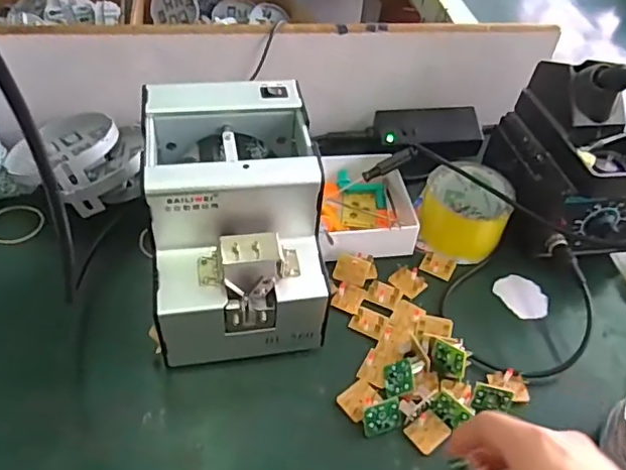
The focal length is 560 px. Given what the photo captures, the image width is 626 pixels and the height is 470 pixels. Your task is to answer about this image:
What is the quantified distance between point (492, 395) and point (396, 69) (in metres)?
0.36

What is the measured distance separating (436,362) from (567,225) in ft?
0.62

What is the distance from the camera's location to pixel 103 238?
0.49m

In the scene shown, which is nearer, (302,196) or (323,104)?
(302,196)

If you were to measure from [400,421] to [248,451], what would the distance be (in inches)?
4.54

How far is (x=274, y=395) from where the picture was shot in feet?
1.43

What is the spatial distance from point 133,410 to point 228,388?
71 millimetres

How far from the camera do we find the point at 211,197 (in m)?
0.39

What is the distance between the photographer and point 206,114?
1.460 ft

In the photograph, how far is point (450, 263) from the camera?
531 millimetres

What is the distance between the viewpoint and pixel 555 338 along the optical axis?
0.49 meters

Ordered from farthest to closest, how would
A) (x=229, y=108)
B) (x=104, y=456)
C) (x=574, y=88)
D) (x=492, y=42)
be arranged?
(x=492, y=42) → (x=574, y=88) → (x=229, y=108) → (x=104, y=456)

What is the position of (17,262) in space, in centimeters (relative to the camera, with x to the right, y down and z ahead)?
(-27.5, 2.6, 53.3)

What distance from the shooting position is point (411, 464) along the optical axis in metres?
0.41

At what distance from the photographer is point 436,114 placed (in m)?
0.65

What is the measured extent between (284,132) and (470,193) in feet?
0.76

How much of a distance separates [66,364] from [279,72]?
1.130 ft

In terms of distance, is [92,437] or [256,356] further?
[256,356]

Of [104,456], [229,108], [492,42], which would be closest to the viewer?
[104,456]

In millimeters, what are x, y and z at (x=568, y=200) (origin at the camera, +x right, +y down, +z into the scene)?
(226, -31, 493)

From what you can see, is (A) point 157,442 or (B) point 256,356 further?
(B) point 256,356

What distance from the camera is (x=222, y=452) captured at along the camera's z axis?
411 millimetres

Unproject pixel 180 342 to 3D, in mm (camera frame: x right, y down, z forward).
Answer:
(-103, 84, 442)
